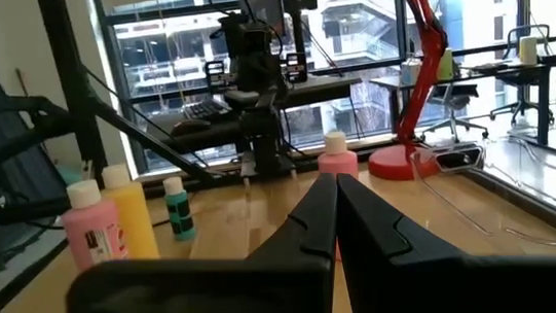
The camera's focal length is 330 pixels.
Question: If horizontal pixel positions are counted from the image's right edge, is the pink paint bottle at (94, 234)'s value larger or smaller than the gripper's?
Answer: Larger

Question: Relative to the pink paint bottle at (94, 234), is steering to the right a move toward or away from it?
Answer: Away from

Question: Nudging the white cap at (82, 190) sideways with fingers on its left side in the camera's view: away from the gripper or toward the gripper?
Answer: Toward the gripper

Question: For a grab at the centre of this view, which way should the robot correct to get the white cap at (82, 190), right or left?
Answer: Left

